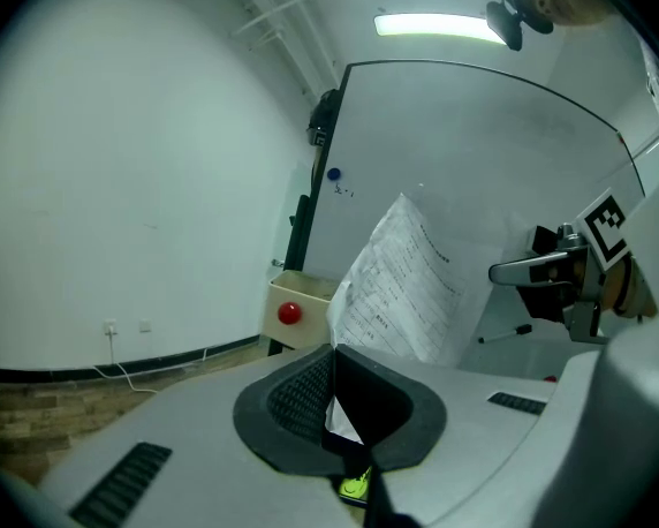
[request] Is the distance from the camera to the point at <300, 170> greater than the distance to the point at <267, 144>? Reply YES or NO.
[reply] YES
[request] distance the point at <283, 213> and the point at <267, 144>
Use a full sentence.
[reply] The segment joining the point at <283, 213> and the point at <267, 144> has a length of 0.84 m.
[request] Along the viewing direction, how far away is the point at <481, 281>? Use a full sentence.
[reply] The distance between the lens and the point at <481, 281> is 0.25 m.
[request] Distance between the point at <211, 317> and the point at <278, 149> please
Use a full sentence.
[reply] As the crow flies, the point at <211, 317> to the point at <278, 149> is 1.97 m.
